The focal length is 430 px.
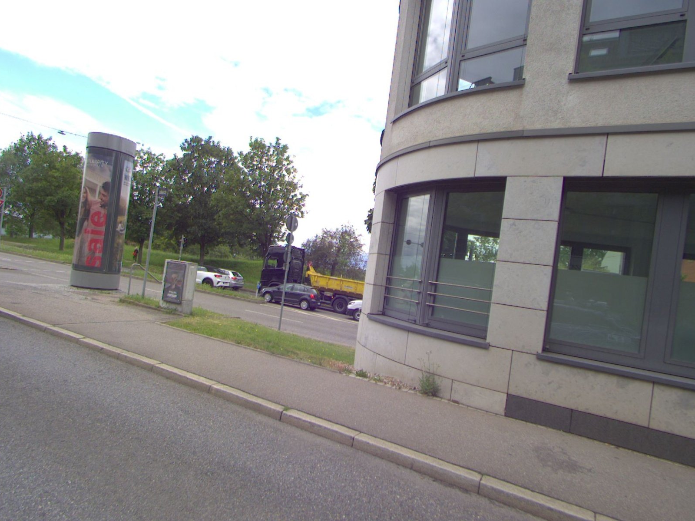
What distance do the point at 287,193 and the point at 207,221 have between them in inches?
476

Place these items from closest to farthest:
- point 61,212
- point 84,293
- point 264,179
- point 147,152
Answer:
point 84,293 → point 264,179 → point 147,152 → point 61,212

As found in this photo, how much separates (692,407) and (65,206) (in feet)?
159

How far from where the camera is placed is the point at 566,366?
15.9 ft

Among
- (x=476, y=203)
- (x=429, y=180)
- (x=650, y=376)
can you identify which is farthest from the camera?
(x=476, y=203)

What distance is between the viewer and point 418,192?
6584 mm

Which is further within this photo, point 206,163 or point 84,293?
point 206,163

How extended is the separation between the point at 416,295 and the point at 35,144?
6437 cm

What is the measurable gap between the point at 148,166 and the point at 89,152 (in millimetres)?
26624

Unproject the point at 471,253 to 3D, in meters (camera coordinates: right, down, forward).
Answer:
(1.64, -0.08, 5.77)

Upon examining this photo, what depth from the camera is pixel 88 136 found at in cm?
1344

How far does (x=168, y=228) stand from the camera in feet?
134

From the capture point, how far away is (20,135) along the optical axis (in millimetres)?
53599

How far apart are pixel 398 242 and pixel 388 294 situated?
833 millimetres

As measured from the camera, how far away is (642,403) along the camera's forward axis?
4500 mm

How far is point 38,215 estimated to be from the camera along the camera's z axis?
52.2 metres

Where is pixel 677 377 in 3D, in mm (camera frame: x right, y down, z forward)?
(3391, 1160, 4531)

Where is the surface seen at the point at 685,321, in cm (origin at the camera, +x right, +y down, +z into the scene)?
(351, 62, 460)

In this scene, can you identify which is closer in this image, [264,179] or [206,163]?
[264,179]

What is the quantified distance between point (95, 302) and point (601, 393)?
1041 cm

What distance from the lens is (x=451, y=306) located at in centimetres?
589

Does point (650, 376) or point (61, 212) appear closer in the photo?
point (650, 376)

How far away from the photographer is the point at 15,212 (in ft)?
167
